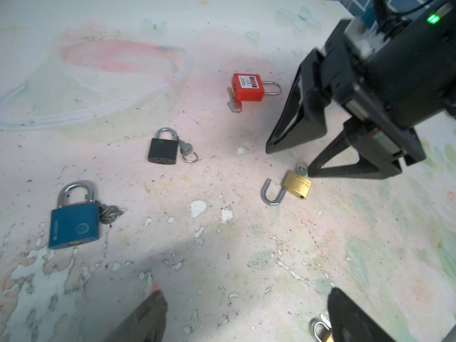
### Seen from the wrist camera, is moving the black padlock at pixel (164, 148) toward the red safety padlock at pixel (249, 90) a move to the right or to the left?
Right

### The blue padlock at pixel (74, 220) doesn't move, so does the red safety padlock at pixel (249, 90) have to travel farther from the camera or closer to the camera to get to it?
Closer

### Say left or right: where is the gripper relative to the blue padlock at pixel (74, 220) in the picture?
Right

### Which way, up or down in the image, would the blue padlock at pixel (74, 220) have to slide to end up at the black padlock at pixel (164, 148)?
Up

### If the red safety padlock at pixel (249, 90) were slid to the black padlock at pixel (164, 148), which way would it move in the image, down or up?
Down

